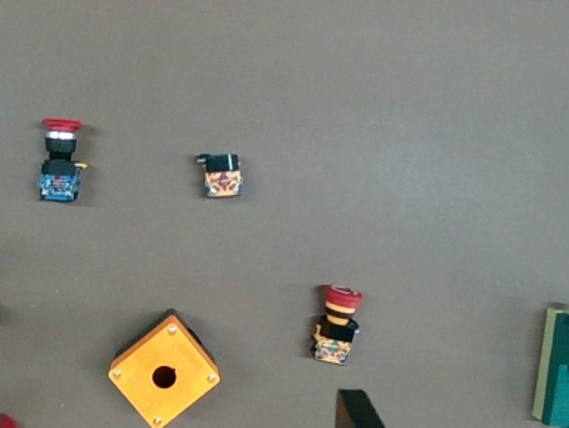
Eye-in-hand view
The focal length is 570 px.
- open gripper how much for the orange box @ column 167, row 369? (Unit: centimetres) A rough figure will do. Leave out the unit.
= 8
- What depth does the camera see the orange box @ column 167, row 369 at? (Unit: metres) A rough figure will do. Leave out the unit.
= 0.54
